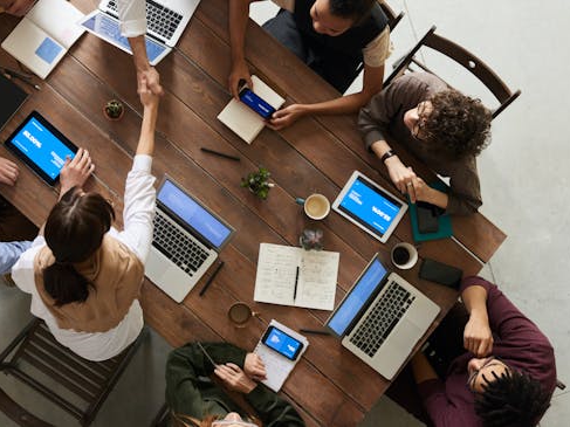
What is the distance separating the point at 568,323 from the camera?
313 centimetres

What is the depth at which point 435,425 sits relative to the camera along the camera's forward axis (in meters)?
2.21

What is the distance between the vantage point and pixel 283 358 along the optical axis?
2053 mm

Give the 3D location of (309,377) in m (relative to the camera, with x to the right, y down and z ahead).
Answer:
(0.09, 0.61, 2.06)

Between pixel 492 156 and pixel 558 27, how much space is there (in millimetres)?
911

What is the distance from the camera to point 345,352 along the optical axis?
6.87ft

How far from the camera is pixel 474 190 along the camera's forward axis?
2159mm

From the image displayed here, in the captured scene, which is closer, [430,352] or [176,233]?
[176,233]

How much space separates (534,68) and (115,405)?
9.90 ft

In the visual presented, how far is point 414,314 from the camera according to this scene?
2.15 meters

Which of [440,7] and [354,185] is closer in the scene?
[354,185]

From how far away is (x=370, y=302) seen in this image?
2125mm

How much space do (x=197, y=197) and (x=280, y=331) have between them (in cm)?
60

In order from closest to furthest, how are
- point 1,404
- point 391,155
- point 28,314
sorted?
point 1,404
point 391,155
point 28,314

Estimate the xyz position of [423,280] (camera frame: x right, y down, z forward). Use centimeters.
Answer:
(53, 26, 218)

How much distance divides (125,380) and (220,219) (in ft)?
3.95

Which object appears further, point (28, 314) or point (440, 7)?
point (440, 7)

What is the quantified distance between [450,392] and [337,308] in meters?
0.59

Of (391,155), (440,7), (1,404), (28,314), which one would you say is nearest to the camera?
(1,404)

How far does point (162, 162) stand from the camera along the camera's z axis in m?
2.10

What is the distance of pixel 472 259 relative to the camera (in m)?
2.22

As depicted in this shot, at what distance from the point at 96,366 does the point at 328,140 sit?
4.35ft

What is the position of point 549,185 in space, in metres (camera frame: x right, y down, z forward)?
(1.49, -0.16, 3.24)
